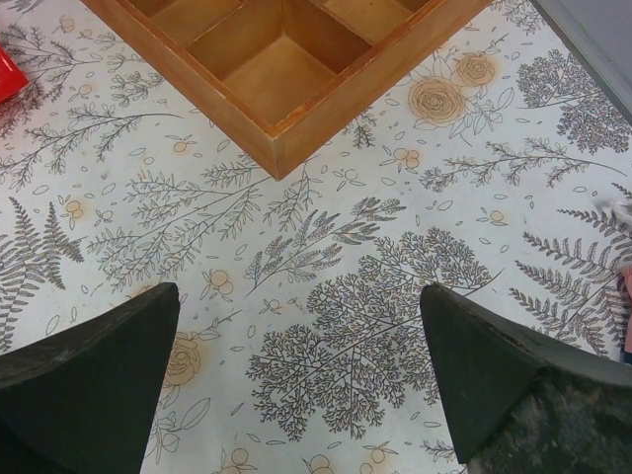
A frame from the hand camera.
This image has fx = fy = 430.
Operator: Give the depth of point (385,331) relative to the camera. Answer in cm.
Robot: 24
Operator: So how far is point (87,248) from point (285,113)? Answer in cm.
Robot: 16
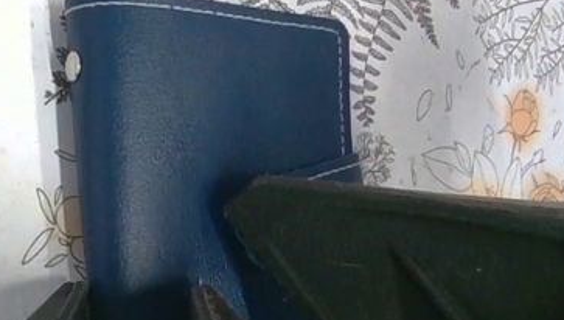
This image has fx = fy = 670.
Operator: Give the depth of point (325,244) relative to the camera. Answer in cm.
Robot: 15
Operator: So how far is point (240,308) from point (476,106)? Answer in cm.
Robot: 13
